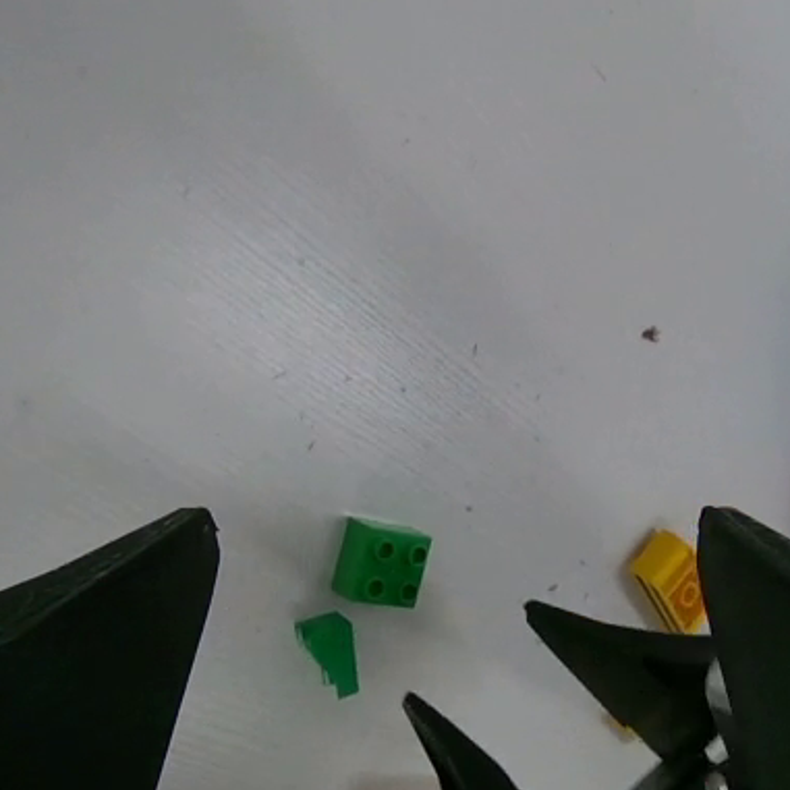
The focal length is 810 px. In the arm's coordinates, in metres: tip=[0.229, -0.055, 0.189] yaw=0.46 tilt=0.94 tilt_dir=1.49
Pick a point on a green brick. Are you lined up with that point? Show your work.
Green brick: at (382, 558)
Going straight down, the gripper lands at: (182, 431)
Error right in the image ~ 0.070 m
Error up in the image ~ -0.055 m
Image right, in the arm's axes = (cos(yaw), sin(yaw)) = (cos(0.46), sin(0.46)) = (0.896, 0.444)
Image up, in the arm's axes = (-sin(yaw), cos(yaw)) = (-0.444, 0.896)
Move = error right * image right + error up * image up = 0.070 * (0.896, 0.444) + (-0.055) * (-0.444, 0.896) = (0.087, -0.018) m
New position = tip + move = (0.229, -0.055) + (0.087, -0.018) = (0.316, -0.073) m
Length of the move = sqrt(0.087**2 + (-0.018)**2) = 0.089 m
Lined up (within 0.02 m)? 0.089 >= 0.02, so no
